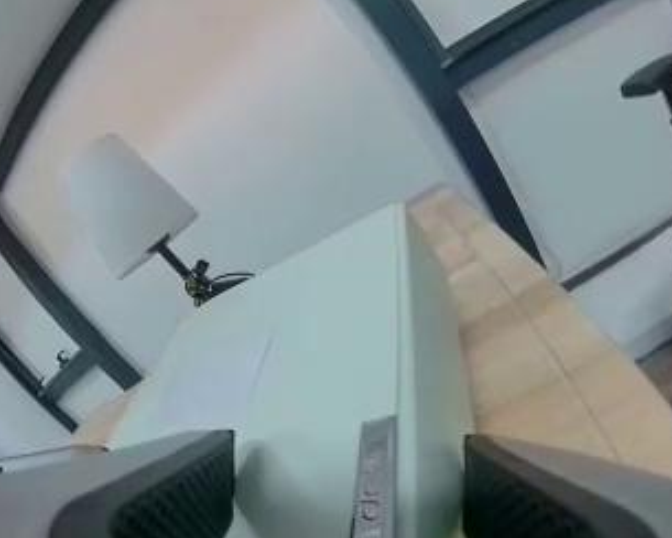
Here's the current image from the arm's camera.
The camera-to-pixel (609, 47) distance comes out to 0.656 metres.
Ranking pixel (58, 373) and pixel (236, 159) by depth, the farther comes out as pixel (58, 373).
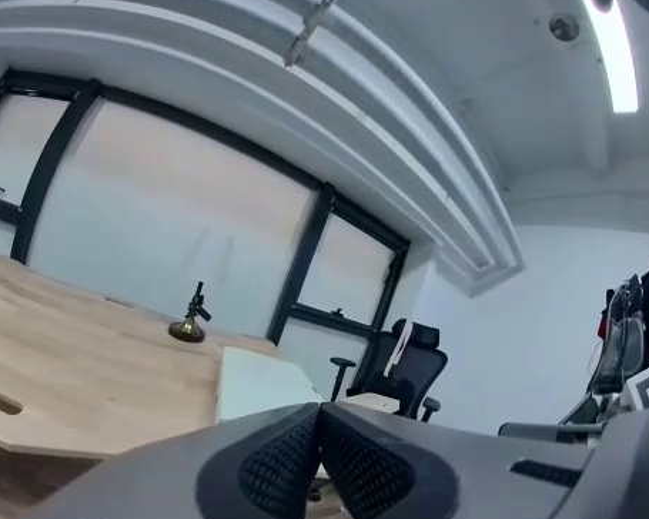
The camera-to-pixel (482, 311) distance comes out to 1.865 metres.
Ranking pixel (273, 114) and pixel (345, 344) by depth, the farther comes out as pixel (345, 344).
